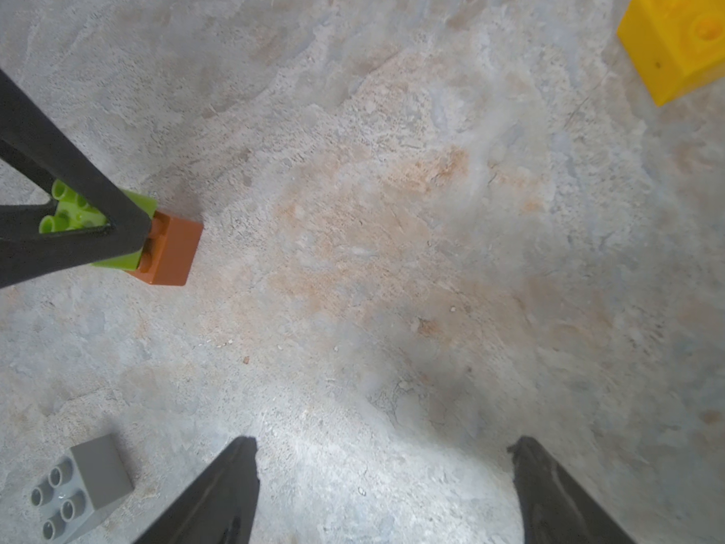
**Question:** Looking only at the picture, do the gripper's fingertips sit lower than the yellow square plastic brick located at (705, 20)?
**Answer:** Yes.

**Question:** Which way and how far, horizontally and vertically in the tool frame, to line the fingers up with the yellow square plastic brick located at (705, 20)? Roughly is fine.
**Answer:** Right: 10 centimetres, up: 10 centimetres.

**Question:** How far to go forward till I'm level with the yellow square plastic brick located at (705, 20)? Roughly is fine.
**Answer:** Around 6 centimetres.

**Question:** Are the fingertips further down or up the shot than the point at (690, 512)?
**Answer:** Up.

